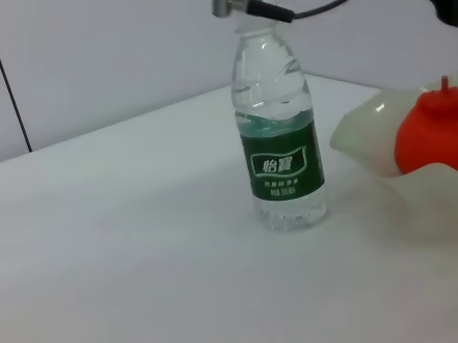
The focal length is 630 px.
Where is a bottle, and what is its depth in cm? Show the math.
Location: (270, 88)
Edges: (258, 18), (293, 228)
Size in pixels = sqrt((293 - 258)^2 + (228 - 18)^2) = 213 px
Real size ≈ 16.5 cm
Distance from the camera = focal length * real size / size in pixels = 630 * 16.5 / 213 = 48.8 cm
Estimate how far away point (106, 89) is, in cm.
90.8
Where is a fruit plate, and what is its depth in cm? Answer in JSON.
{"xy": [457, 202], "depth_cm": 43.1}
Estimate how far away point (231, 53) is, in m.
0.974
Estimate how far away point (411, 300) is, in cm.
38.3
